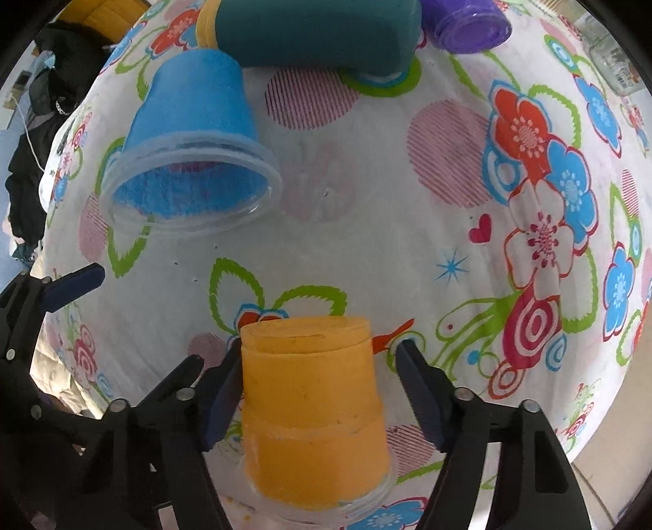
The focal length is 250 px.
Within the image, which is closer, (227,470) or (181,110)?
(181,110)

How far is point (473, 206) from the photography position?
111 millimetres

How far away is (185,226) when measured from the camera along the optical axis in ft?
0.428

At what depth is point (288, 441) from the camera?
2.94 inches

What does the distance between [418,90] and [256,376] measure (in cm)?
16.4

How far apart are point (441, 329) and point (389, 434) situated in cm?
7.6

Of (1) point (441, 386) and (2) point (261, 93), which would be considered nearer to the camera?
(1) point (441, 386)

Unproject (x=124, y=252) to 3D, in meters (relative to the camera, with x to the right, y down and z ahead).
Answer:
(-0.146, -0.020, 0.139)

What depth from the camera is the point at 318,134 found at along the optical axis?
11.6 cm

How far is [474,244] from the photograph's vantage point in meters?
0.114

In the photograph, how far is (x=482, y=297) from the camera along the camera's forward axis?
0.384 feet

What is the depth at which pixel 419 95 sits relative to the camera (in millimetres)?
106

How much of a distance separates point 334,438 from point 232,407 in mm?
43

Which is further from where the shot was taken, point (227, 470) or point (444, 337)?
point (227, 470)

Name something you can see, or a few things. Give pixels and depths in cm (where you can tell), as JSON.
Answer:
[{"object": "glass jar", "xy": [615, 61]}, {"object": "purple cup", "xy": [465, 20]}, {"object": "orange cup", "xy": [313, 407], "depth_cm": 7.6}]

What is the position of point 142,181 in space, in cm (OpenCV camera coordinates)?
(-8.7, -4.7, 9.0)

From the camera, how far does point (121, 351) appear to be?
0.152 meters

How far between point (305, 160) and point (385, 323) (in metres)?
0.093
